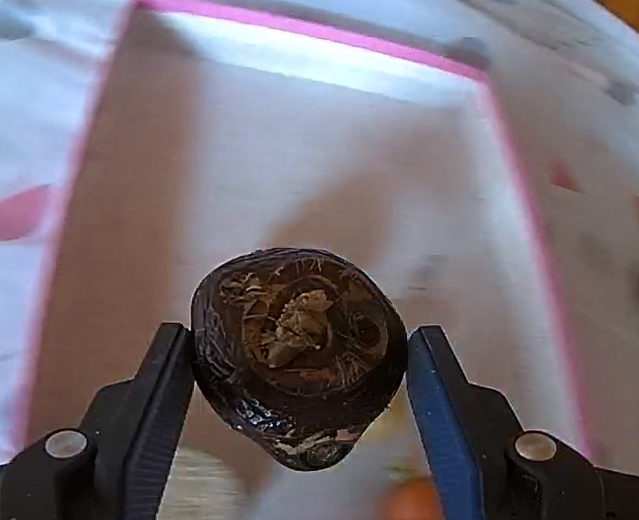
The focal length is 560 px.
Guess how far the surface at <127, 487> is from the lens.
=> around 0.072 meters
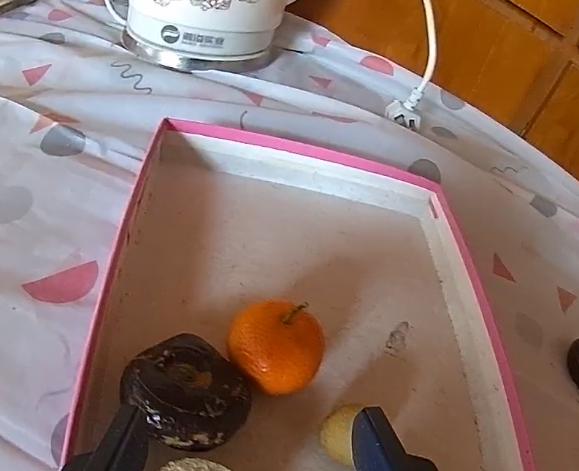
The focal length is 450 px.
Guess how far the surface at <68, 238> is from the lens.
=> around 0.211 meters
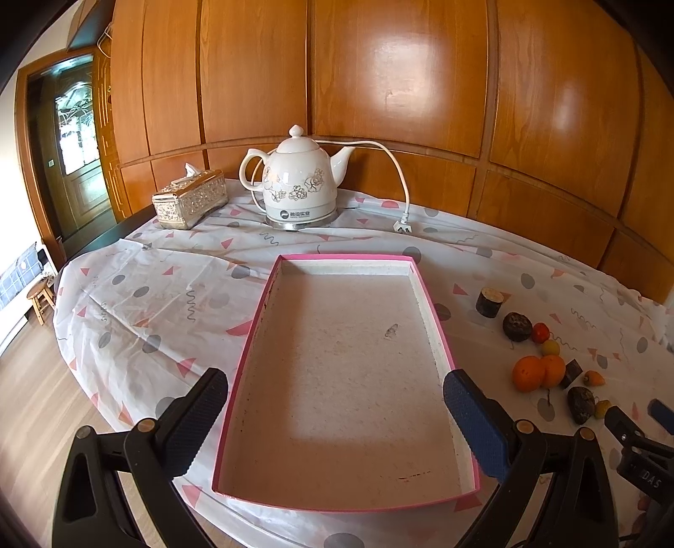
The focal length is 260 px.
Guess how far the surface at <544, 208> is from the lens.
=> around 0.395 meters
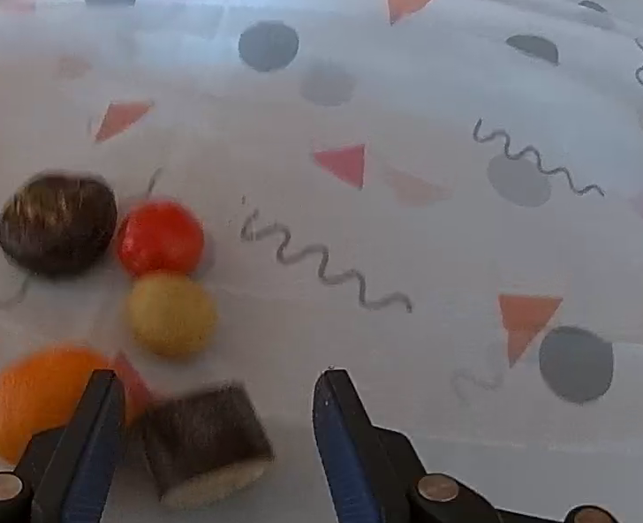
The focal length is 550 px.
Guess how far the surface at <246, 66> is from the lens.
=> around 0.253 meters
